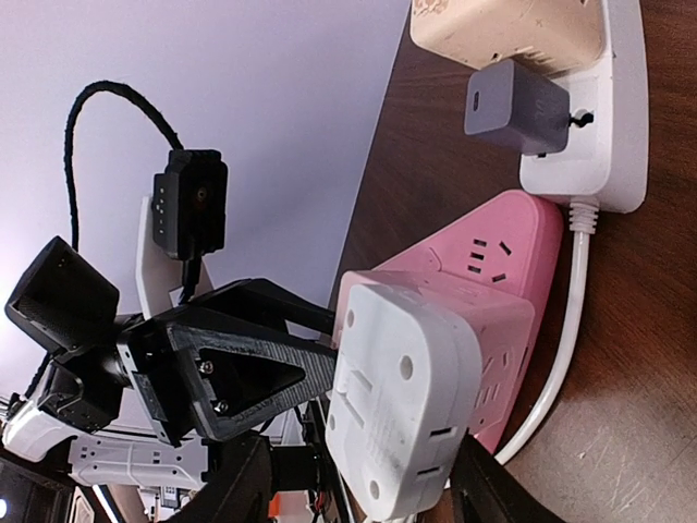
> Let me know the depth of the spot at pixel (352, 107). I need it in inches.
The depth is 16.4 in.
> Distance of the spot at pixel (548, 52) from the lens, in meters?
The camera is 0.108 m from the spot at pixel (548, 52).
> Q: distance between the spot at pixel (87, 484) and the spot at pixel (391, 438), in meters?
0.488 m or so.
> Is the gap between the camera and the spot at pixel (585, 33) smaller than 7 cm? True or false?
False
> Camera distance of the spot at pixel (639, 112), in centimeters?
Close to 10.5 cm.
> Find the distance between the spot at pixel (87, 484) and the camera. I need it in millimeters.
Maybe 326 mm.
